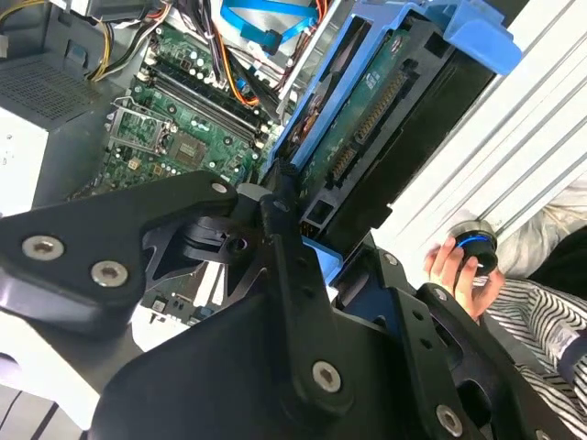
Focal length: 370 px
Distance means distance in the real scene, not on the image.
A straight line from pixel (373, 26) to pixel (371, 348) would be 4.2 inches long.
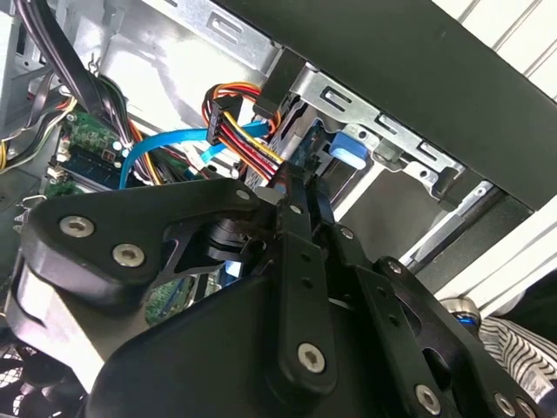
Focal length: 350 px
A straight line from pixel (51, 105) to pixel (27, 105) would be 0.9 inches long.
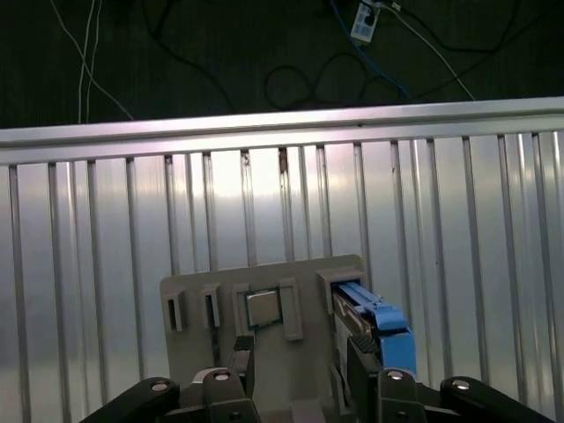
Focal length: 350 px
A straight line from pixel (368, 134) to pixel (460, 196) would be 4.7 inches long.
